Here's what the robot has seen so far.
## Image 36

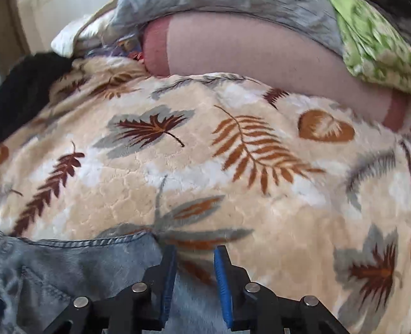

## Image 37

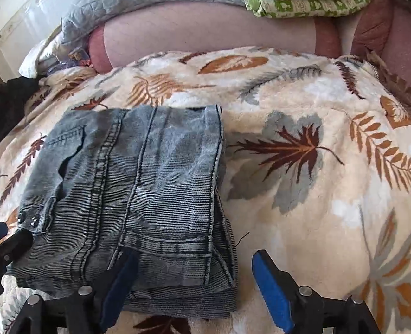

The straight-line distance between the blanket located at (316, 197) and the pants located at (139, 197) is 152mm.
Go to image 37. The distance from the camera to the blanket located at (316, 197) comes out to 156mm.
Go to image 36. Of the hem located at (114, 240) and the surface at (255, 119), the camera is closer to the hem located at (114, 240).
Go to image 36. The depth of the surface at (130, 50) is 461mm.
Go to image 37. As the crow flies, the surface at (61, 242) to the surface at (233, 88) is 292mm.
